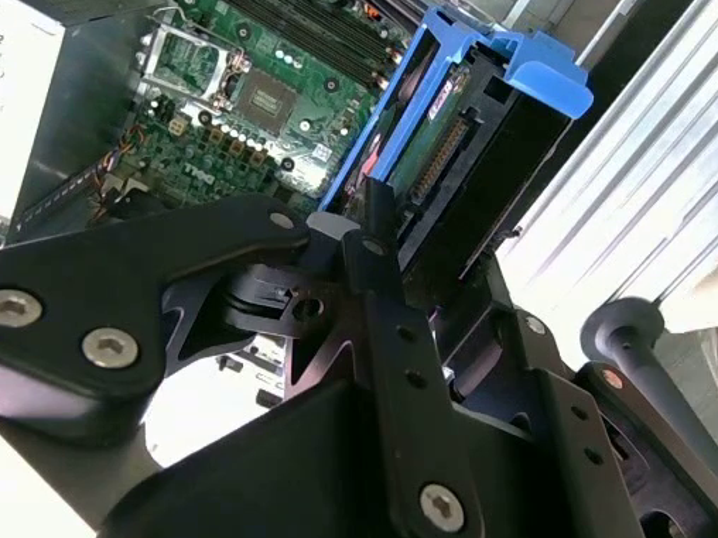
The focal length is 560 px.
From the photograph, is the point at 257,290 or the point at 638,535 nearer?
the point at 638,535

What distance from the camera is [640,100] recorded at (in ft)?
1.450

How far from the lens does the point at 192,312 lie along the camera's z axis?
10.1 cm

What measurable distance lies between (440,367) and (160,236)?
0.163 feet

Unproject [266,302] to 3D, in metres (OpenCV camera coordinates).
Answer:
(-0.018, 0.007, 0.111)

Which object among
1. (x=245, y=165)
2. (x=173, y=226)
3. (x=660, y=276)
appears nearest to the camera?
(x=173, y=226)

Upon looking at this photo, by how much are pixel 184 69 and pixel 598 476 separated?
17.04 inches

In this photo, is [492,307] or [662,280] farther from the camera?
[662,280]

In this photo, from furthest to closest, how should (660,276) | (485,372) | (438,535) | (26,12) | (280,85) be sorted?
(660,276) → (280,85) → (26,12) → (485,372) → (438,535)

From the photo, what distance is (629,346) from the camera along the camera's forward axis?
51.2cm

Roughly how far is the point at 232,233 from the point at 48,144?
303mm

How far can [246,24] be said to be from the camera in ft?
1.364

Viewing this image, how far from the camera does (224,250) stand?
96mm

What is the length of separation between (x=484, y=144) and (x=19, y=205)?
0.325 meters

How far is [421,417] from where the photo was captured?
0.075 meters

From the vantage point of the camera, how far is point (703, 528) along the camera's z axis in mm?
88

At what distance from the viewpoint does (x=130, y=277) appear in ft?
0.265

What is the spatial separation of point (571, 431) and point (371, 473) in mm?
36

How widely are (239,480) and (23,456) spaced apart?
24 millimetres

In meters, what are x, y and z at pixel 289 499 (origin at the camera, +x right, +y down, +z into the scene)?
(-0.008, 0.027, 0.064)

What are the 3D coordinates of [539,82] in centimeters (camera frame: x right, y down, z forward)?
(3.8, -4.0, 11.7)

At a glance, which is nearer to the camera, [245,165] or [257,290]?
[257,290]

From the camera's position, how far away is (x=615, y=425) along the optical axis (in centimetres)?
10.5
